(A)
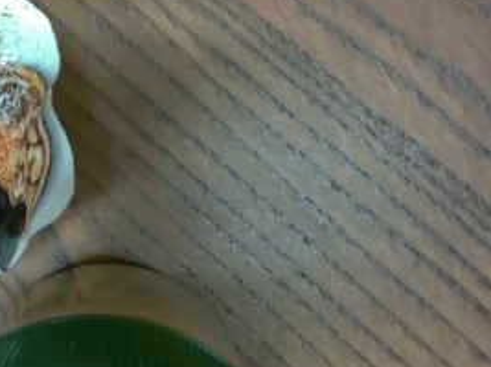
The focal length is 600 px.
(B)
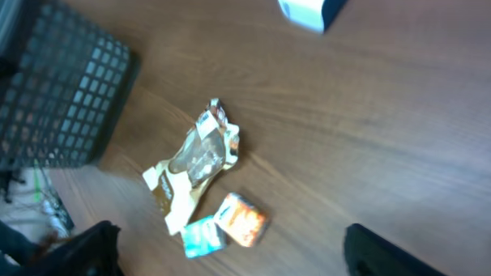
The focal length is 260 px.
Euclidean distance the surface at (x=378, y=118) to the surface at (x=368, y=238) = 308 millimeters
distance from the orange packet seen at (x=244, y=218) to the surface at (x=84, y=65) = 493 millimeters
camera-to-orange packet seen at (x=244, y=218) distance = 392 millimeters
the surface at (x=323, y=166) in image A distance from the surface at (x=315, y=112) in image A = 14 millimeters
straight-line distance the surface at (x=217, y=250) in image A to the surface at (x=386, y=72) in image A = 63 millimeters
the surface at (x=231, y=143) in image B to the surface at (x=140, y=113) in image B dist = 328 millimeters
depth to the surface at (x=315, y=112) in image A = 165 millimeters
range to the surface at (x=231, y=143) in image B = 433 millimeters
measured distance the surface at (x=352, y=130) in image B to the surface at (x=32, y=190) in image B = 3523 millimeters
